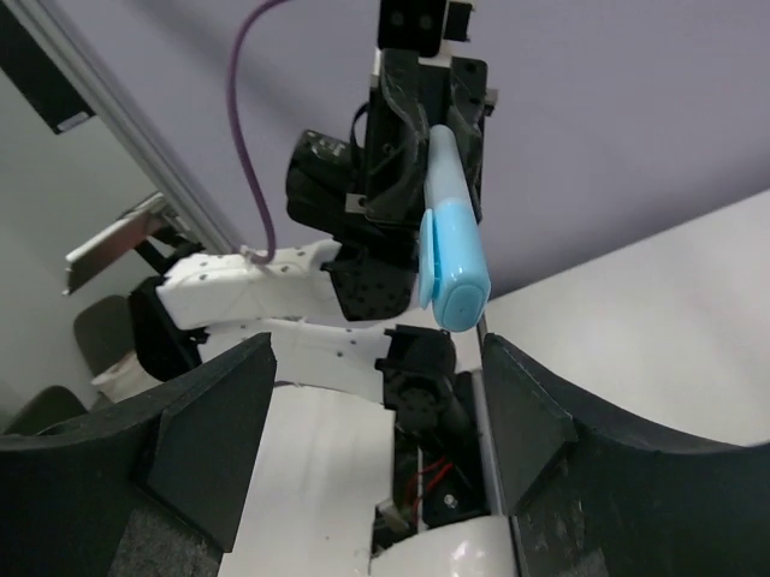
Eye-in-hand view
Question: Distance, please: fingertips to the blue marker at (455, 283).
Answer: It's 3.3 centimetres.

